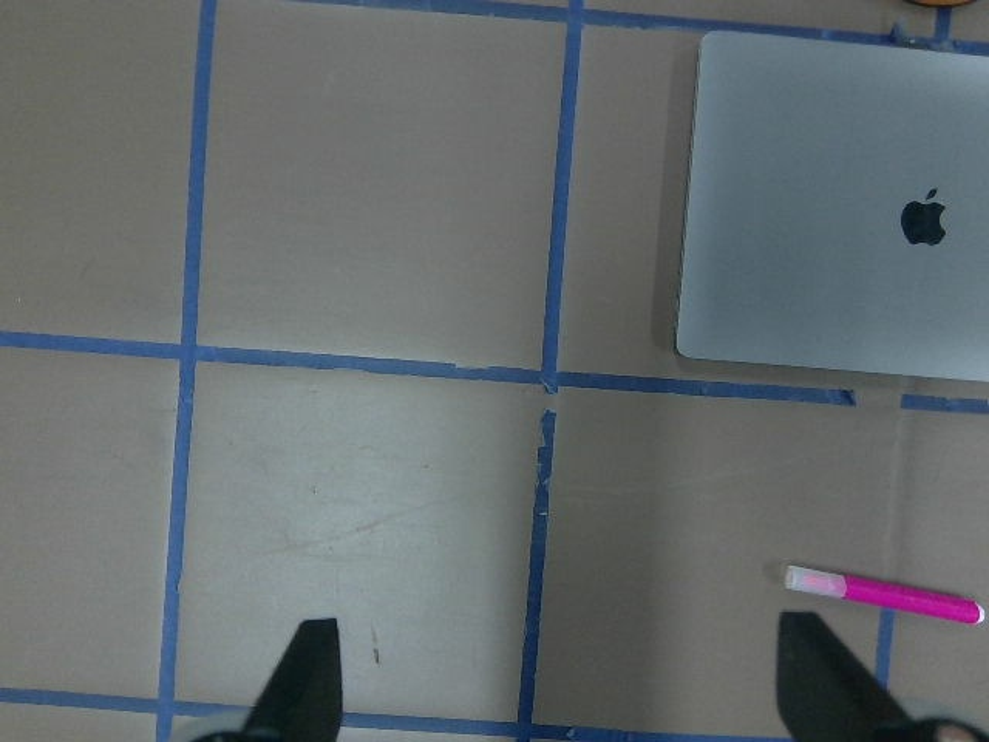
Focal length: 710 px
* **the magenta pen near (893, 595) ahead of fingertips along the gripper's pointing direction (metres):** 0.301
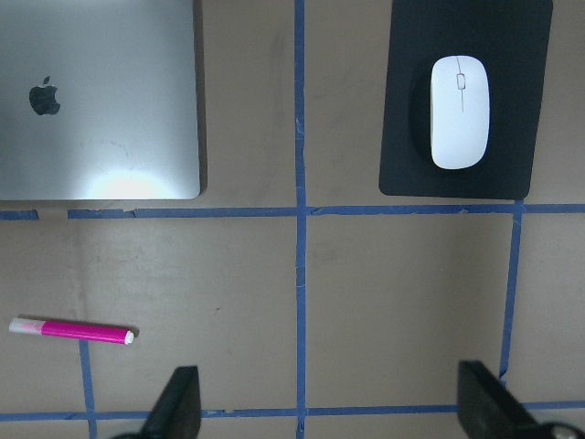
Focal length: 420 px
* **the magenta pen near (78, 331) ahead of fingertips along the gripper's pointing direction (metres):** 0.300
